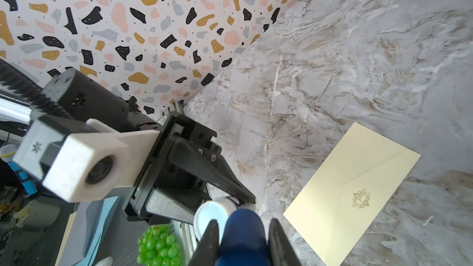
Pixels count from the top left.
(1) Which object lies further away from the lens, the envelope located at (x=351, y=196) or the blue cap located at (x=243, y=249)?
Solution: envelope
